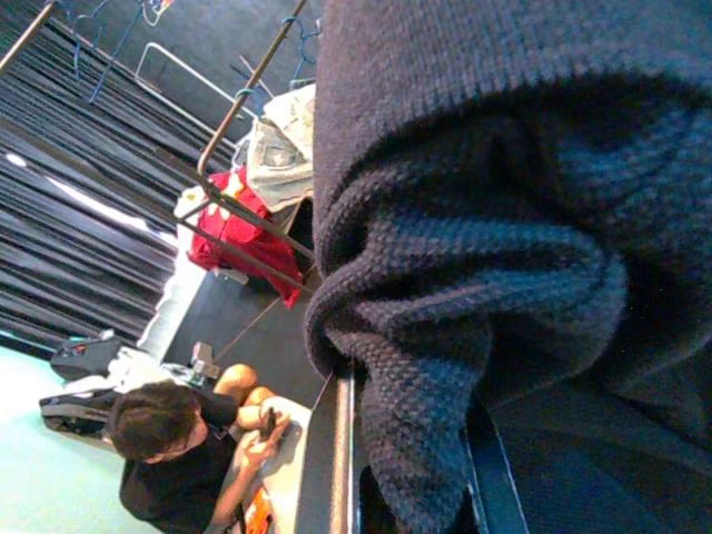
How far from the camera would you say the surface at (x=333, y=369) is in centimeters? 7.9 centimetres
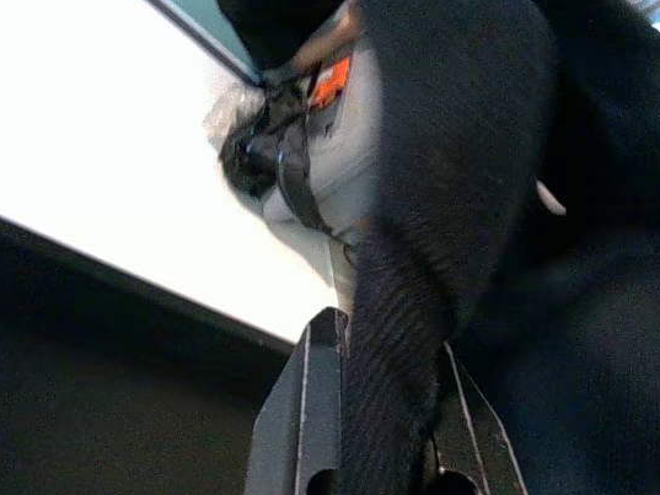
How far from the camera would you say the surface at (x=390, y=378) is in centimeters? 6.6 centimetres
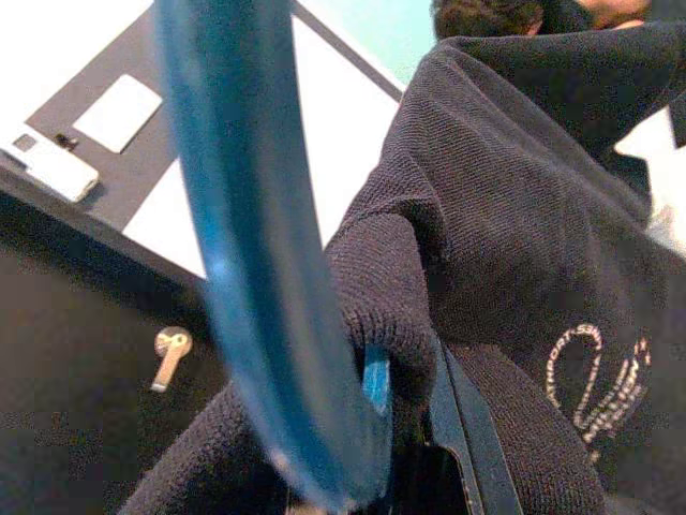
How far from the camera would you say the surface at (x=69, y=107) is in centimeters? 74.4 centimetres
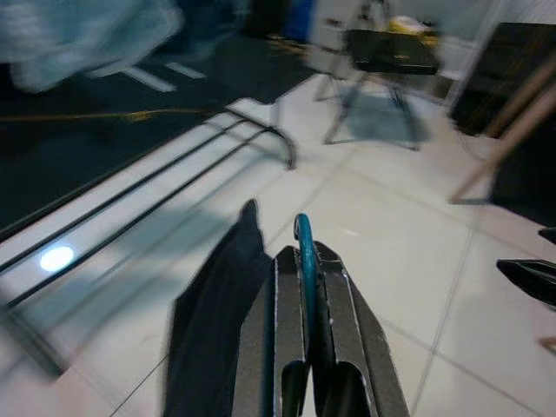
How far from the camera would you say the surface at (x=93, y=347) is in centimeters? 82.2 centimetres
